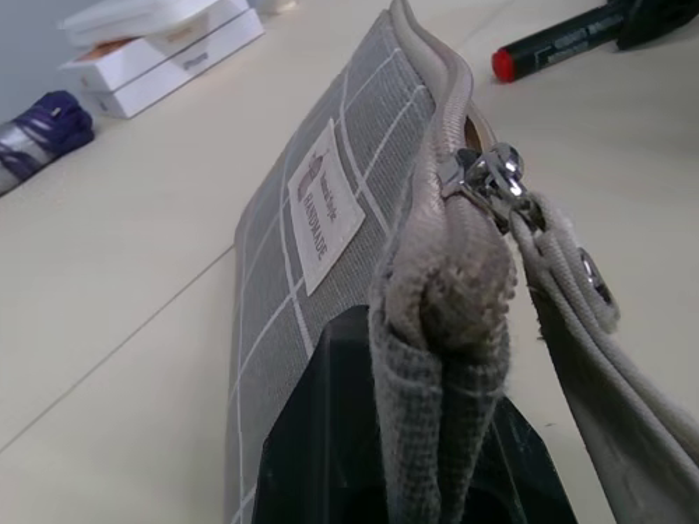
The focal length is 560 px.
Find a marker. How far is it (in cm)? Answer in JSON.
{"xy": [586, 31], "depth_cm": 29.0}
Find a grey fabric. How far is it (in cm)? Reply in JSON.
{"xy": [695, 519], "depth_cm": 6.3}
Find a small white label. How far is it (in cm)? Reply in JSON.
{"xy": [327, 215], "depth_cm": 14.7}
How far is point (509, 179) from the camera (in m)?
0.08
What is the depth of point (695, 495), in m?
0.06
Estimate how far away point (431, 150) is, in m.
0.09
